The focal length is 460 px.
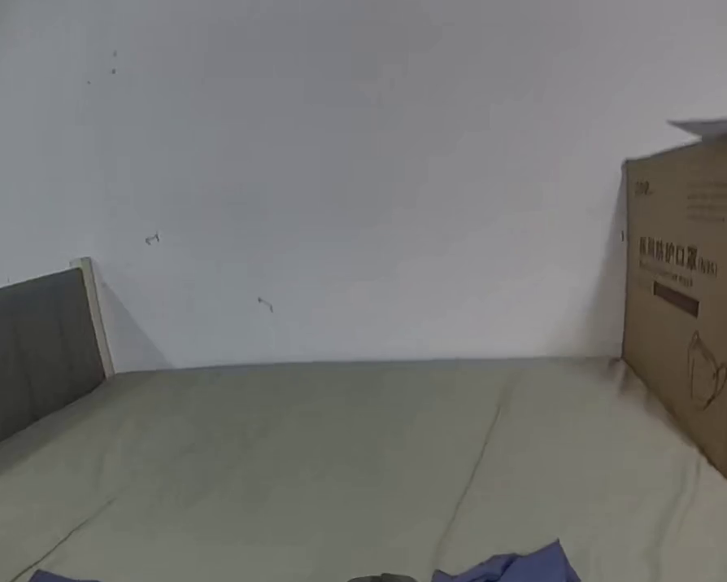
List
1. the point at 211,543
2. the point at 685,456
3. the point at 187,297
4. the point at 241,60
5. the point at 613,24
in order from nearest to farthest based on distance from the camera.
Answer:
the point at 211,543 < the point at 685,456 < the point at 613,24 < the point at 241,60 < the point at 187,297

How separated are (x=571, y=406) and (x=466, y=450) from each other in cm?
25.8

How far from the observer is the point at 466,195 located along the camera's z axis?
1076 mm

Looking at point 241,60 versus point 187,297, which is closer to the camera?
point 241,60

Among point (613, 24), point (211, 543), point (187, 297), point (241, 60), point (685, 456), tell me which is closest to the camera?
point (211, 543)

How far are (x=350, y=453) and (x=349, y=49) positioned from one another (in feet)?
3.09

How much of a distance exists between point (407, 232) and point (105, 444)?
2.691 ft

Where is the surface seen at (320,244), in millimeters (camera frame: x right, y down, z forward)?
(-107, -118, 1162)

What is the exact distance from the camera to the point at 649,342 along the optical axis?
0.86 meters

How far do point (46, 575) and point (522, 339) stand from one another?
1.08 metres

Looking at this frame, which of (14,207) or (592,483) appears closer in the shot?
(592,483)

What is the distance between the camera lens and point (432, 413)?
799mm

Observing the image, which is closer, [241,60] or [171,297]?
[241,60]

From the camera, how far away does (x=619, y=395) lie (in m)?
0.81

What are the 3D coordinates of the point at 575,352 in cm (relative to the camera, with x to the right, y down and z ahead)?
(53.2, 13.7, 107.5)

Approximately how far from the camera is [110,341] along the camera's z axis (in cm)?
134.1

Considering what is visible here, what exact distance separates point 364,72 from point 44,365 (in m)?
1.11

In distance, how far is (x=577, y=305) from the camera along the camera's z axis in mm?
1058

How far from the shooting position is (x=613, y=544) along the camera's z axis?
40.2 centimetres

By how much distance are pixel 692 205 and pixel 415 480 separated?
25.49 inches

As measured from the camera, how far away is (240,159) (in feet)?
3.83

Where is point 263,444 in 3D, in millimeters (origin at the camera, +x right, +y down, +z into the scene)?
(-172, 253, 736)

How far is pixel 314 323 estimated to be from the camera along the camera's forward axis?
3.923 feet
